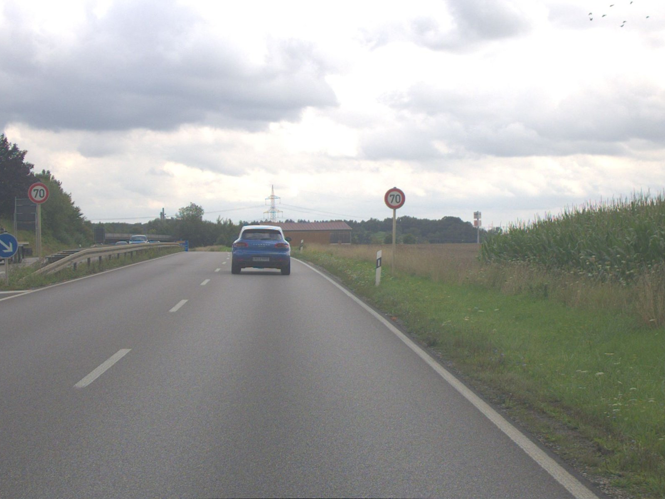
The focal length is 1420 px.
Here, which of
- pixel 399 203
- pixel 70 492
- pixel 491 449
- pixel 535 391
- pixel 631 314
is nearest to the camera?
pixel 70 492

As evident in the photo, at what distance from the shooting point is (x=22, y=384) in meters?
13.6

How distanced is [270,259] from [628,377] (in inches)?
1205

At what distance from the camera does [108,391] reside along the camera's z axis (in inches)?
509

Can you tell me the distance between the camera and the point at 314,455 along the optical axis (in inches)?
382

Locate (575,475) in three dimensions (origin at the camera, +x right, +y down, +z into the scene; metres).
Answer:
(1.53, 1.41, 9.01)

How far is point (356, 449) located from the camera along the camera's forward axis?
9.89m

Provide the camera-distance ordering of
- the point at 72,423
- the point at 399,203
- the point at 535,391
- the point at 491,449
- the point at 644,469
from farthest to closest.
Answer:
the point at 399,203 > the point at 535,391 > the point at 72,423 > the point at 491,449 > the point at 644,469

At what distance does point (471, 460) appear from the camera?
31.6ft

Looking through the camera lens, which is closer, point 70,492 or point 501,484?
point 70,492

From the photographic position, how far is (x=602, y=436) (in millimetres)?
10975

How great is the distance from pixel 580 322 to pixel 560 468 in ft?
46.3

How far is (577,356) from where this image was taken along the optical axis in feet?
52.8

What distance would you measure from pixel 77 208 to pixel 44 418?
98.7ft

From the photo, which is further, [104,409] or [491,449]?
[104,409]

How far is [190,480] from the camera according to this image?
8636mm

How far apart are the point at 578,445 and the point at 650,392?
9.33ft

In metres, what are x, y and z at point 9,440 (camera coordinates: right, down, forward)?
(-2.27, 1.34, 9.98)

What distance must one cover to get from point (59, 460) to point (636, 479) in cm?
371

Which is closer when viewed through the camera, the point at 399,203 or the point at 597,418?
the point at 597,418

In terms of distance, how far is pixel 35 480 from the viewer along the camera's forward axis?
334 inches

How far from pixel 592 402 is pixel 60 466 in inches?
210

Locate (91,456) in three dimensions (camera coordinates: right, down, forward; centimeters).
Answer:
(-162, 138, 954)
